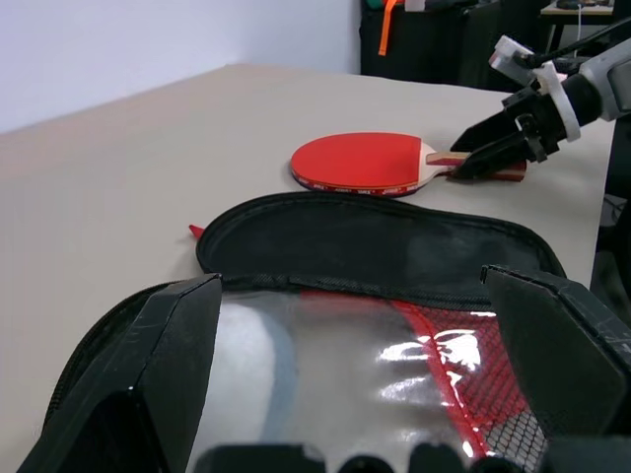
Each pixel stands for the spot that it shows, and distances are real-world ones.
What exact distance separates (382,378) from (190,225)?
0.193m

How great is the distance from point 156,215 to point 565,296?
1.050ft

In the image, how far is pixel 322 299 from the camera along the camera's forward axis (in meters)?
0.223

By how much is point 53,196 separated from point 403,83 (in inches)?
21.12

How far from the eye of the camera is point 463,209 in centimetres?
33.2

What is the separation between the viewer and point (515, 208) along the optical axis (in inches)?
13.13

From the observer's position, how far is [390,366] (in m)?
0.193

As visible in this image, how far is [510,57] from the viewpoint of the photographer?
0.353 meters

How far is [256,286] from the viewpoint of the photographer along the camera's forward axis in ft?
0.755

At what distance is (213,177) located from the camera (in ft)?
1.273

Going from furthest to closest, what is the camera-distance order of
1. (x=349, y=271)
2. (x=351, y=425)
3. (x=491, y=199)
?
1. (x=491, y=199)
2. (x=349, y=271)
3. (x=351, y=425)

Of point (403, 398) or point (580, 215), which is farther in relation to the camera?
point (580, 215)

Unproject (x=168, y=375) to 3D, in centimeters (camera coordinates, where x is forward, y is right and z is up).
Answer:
(6.7, -2.5, -2.4)

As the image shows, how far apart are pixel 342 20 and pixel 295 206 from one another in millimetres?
1042

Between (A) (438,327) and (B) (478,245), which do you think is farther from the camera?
(B) (478,245)

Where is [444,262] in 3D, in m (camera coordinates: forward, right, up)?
(0.269, 0.089, -0.016)

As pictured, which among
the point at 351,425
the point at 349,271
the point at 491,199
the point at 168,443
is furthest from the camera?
the point at 491,199

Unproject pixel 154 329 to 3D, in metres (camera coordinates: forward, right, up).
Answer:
(0.069, -0.028, -0.016)

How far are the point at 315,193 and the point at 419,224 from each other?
0.303 feet

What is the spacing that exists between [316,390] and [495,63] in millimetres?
345

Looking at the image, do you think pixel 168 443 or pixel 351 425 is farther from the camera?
pixel 351 425

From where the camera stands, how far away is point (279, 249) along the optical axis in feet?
0.919

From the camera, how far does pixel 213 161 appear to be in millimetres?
419
